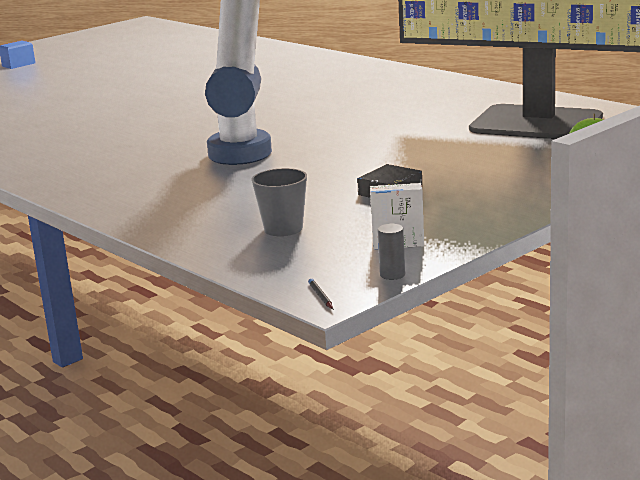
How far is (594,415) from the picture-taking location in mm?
1193

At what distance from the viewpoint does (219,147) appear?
2.046 m

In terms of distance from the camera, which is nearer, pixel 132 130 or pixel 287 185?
pixel 287 185

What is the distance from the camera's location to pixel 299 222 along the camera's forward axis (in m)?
1.728

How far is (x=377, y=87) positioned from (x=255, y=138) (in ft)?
1.606

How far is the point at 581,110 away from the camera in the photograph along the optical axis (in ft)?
7.170

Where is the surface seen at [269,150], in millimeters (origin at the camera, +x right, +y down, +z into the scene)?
(-90, -160, 2080)

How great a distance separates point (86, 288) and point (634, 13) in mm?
2172

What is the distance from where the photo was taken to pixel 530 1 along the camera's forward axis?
2076 millimetres

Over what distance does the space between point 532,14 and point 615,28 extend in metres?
0.149

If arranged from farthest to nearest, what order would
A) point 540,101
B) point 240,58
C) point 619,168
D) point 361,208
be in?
point 540,101, point 240,58, point 361,208, point 619,168

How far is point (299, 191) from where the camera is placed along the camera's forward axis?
1701 mm

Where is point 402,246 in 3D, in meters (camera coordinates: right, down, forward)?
(0.109, 0.009, 1.544)

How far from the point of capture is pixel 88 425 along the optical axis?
289.2 cm

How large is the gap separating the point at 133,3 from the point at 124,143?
234.1cm

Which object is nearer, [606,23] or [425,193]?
[425,193]

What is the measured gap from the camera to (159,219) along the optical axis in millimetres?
1824
